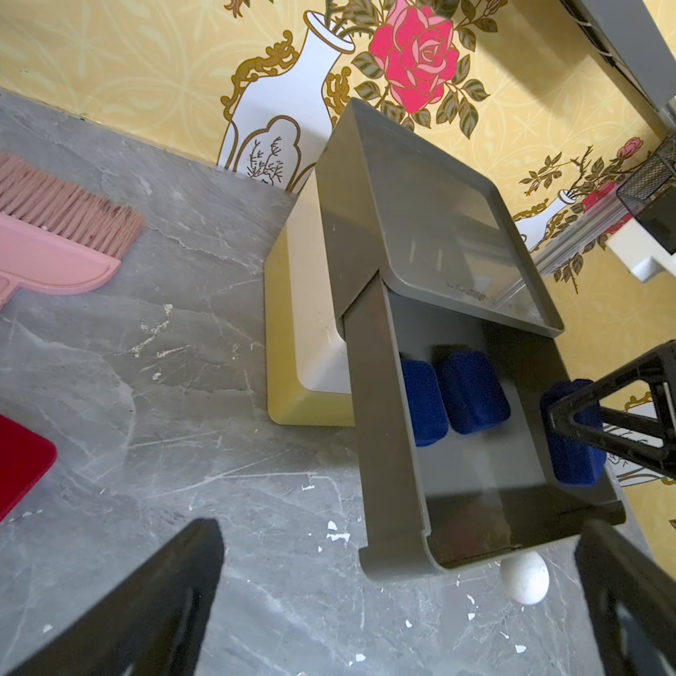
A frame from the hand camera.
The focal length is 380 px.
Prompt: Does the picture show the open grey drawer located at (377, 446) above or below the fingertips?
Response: above

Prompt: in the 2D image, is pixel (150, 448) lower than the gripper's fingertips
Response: no

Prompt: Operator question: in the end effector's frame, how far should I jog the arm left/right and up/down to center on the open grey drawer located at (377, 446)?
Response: 0.009 meters left, 0.067 meters down

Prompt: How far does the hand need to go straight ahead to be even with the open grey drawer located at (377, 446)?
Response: 0.103 meters

